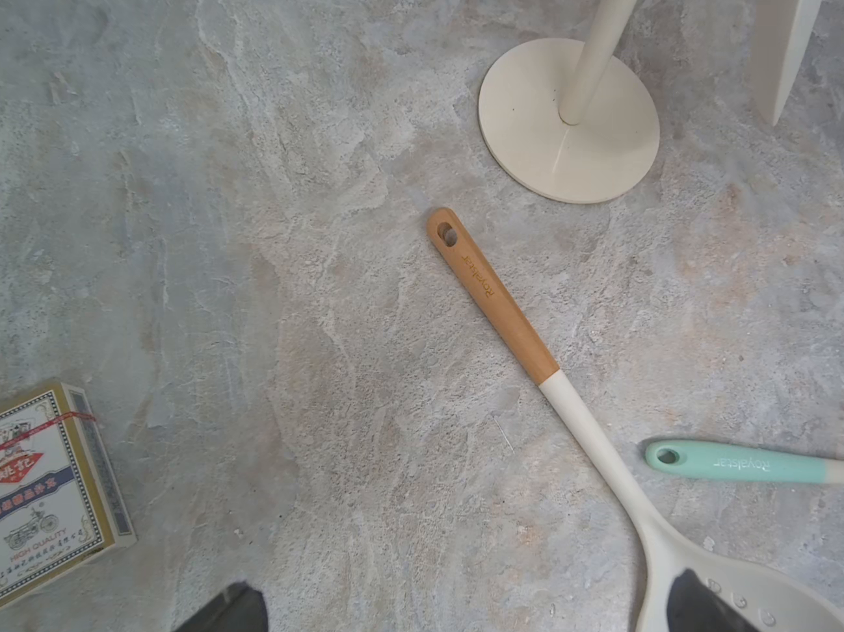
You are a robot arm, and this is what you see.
Prompt: Compared with the jaws, is the wood-handled cream slotted spoon at (783,610) on the left or the right?
Response: Right.

Prompt: How far to go forward till I'm level with the wood-handled cream slotted spoon at (783,610)?
Response: ~3.8 in.

Prompt: Before grasping the wooden handle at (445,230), does the gripper need to go left? Reply YES or NO.
Response: YES.

Prompt: Up-down offset from the TCP line to the wood-handled cream slotted spoon at (783,610), per the wrist camera?
Response: 5.9 in down.

Prompt: Tool tip moves 4 in along its heading. Still short of the wooden handle afterwards? Reply YES or NO.
Response: YES.

Prompt: In the wrist-mounted camera's picture, how far above or below the tool's aim does the wooden handle appear?
Response: 1.0 in up.

